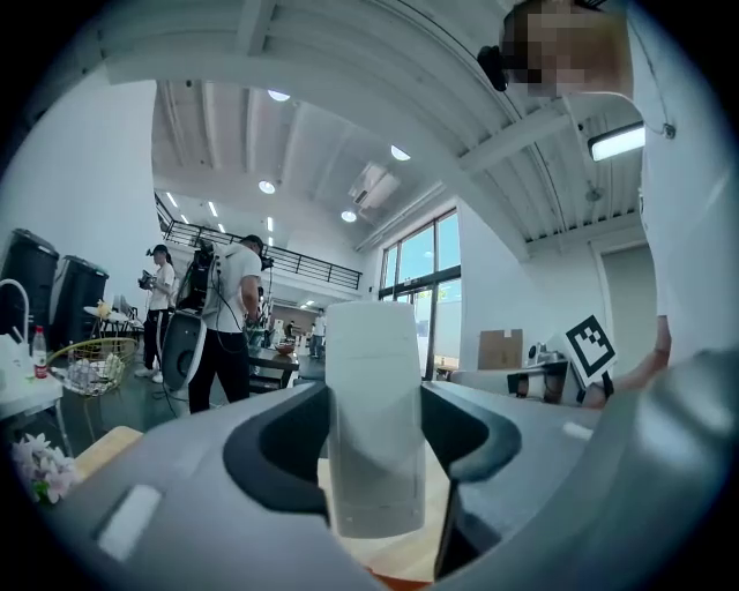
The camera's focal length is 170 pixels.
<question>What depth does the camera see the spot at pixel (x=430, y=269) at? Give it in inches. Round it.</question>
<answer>about 177 in</answer>
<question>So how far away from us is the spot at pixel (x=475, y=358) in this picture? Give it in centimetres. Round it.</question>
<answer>about 267 cm</answer>
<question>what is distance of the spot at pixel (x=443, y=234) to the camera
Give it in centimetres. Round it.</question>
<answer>about 432 cm</answer>
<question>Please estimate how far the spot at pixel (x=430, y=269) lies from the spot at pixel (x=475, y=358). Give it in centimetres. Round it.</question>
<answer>about 258 cm</answer>
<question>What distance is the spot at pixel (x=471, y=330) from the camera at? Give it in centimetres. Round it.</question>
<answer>about 286 cm</answer>
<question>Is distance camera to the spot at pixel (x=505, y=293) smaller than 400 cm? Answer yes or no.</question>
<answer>yes</answer>
